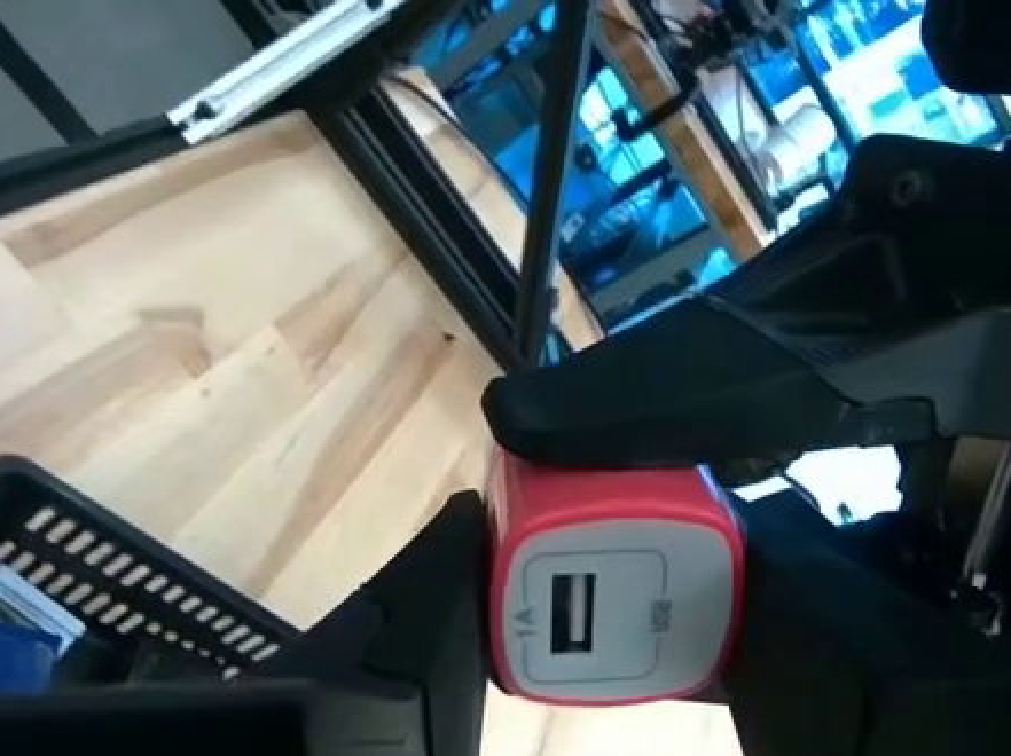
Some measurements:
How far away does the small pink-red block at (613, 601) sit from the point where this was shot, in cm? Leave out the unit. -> 8.6
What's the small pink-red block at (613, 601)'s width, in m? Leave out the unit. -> 0.029
